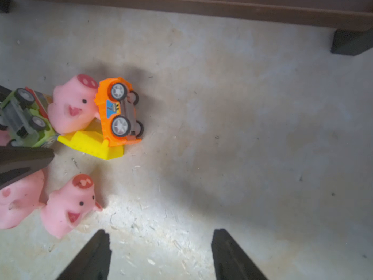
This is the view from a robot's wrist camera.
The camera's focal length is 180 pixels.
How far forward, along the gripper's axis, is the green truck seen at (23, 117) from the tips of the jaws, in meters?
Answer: The remaining forward travel before the fingers are even with the green truck seen at (23, 117) is 0.054 m.
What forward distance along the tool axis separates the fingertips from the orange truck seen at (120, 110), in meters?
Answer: In the gripper's forward direction, the gap from the tips to the orange truck seen at (120, 110) measures 0.046 m.
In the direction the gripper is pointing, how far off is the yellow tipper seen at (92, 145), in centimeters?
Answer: Ignoring sideways offset, the yellow tipper seen at (92, 145) is ahead of the fingertips along the gripper's axis by 4.4 cm.
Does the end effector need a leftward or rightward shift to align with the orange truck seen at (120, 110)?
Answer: With respect to the fingers, the orange truck seen at (120, 110) is located on the left.
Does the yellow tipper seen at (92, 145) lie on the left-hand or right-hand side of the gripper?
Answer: To line up with the yellow tipper seen at (92, 145), the gripper must shift left.
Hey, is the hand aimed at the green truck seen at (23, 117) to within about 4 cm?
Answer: Nope
